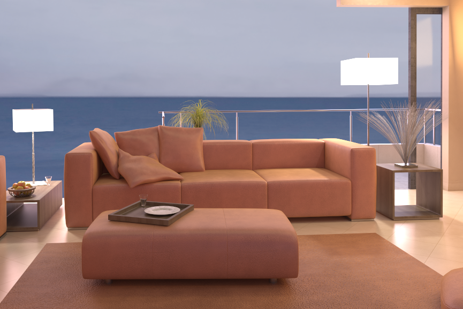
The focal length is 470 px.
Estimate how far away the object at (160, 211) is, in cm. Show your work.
Endpoints: (144, 211), (180, 209)
Physical size ≈ 23.9 cm
Size in pixels = √((180 − 144)² + (211 − 209)²) = 36 px
Depth = focal length × physical size ÷ size in pixels = 470 × 23.9 ÷ 36 = 312.0 cm
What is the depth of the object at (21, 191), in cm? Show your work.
Endpoints: (7, 190), (35, 189)
Physical size ≈ 24.5 cm
Size in pixels = √((35 − 7)² + (190 − 189)²) = 28 px
Depth = focal length × physical size ÷ size in pixels = 470 × 24.5 ÷ 28 = 411.2 cm
